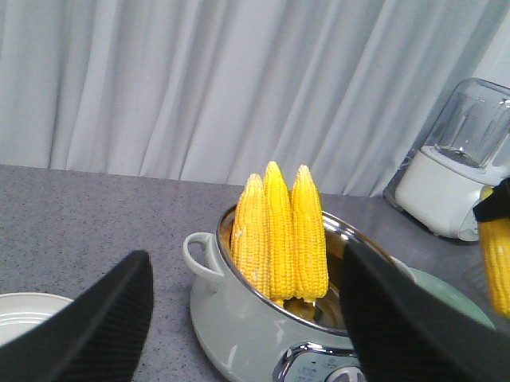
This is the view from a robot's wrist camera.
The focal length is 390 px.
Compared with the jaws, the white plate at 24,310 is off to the left.
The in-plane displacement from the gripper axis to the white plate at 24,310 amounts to 23 cm to the left and 22 cm down.
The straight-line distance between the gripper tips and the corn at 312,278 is 40 cm.
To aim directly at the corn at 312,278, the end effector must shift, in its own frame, down.
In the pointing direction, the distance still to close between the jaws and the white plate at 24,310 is 24 cm.
